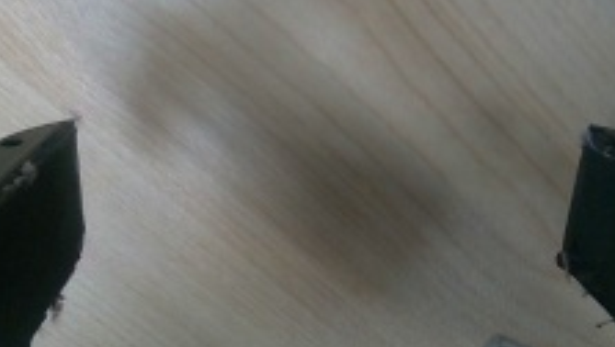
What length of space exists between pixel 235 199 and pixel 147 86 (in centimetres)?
2.9

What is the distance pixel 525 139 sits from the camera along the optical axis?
11.7 cm

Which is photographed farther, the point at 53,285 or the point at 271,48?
the point at 271,48

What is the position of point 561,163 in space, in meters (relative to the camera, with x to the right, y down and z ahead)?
(0.048, -0.002, 0.119)

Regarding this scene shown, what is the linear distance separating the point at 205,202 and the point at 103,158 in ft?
0.075

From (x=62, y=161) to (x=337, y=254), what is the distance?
0.205 ft

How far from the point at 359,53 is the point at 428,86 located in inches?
0.57

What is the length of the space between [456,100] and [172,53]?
0.054 meters

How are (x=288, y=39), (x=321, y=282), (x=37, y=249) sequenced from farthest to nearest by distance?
(x=321, y=282)
(x=288, y=39)
(x=37, y=249)

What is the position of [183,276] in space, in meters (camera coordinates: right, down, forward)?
(-0.027, 0.022, 0.132)

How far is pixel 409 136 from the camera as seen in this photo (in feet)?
0.383

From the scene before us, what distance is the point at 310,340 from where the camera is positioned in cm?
13.8

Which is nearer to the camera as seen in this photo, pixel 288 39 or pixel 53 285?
pixel 53 285

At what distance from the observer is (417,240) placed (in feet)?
0.415

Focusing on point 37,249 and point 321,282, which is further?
point 321,282

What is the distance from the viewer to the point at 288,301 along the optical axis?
13.4cm

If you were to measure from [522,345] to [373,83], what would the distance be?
0.068 metres

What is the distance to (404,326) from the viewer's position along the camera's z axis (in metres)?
0.136

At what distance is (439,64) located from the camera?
0.111 meters

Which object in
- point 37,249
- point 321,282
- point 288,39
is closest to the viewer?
point 37,249

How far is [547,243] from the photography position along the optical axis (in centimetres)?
12.6

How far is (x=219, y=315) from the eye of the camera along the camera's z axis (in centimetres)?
13.6

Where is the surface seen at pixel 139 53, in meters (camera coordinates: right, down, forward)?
(-0.032, -0.023, 0.111)
